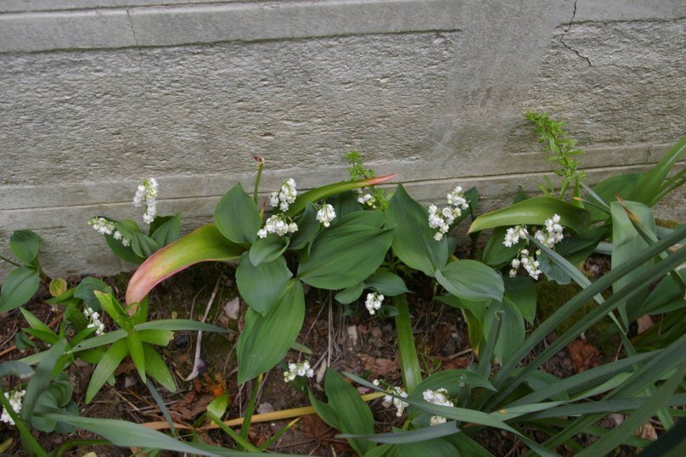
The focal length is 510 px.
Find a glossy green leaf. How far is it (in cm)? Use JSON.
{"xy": [535, 215], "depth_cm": 62.8}
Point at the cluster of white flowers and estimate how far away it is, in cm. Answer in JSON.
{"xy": [447, 212], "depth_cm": 60.7}
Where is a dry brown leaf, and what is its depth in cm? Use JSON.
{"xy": [381, 366], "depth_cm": 66.5}
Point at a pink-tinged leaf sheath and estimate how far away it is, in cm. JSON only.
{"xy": [181, 259], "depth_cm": 59.7}
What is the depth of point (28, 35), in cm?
50.0
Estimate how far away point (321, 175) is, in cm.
67.5
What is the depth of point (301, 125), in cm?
61.1
